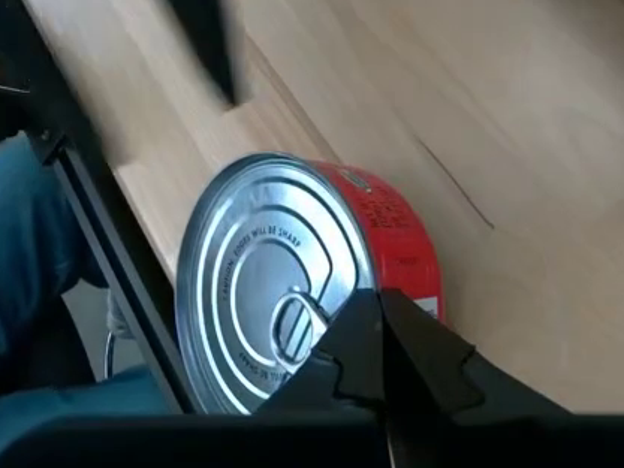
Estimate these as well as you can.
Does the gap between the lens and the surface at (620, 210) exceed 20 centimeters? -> No
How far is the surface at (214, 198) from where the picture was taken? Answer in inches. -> Around 5.9 inches
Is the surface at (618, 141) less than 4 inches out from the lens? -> No
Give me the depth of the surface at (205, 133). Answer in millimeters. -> Around 214 millimeters
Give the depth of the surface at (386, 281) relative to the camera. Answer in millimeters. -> Around 120 millimeters
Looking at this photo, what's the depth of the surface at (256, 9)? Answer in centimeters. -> Around 19.9 centimeters
